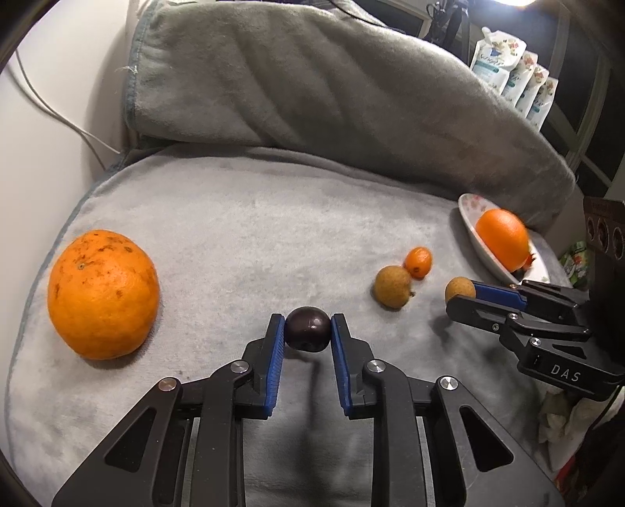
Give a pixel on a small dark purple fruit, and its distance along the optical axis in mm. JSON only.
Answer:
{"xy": [307, 328], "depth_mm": 108}

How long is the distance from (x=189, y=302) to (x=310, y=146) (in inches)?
8.56

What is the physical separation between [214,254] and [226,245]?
0.038 ft

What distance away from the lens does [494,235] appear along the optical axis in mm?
198

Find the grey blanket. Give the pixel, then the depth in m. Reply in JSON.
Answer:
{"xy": [234, 234], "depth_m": 0.175}

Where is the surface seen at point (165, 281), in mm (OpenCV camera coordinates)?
(-93, 14, 136)

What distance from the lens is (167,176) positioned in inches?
7.99

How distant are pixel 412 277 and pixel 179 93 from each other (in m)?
0.29

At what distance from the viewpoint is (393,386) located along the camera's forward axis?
0.07 m

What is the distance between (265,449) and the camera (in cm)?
8.6

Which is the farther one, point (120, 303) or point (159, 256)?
point (159, 256)

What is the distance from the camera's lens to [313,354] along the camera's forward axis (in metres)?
0.13

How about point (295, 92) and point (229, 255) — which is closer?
point (229, 255)

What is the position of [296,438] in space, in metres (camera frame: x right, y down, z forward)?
(-0.006, 0.088, 0.094)

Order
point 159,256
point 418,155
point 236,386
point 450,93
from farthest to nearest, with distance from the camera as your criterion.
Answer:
point 418,155
point 450,93
point 159,256
point 236,386

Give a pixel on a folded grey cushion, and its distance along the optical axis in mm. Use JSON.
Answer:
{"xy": [313, 85], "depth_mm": 197}

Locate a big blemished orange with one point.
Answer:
(102, 305)

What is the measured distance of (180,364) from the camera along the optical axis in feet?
0.35

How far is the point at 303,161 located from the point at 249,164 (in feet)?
0.21

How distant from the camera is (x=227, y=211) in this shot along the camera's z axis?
189 millimetres

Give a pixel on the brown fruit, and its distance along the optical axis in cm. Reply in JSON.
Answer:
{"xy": [459, 288], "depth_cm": 14.3}

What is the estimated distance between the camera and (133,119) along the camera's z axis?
0.16 metres
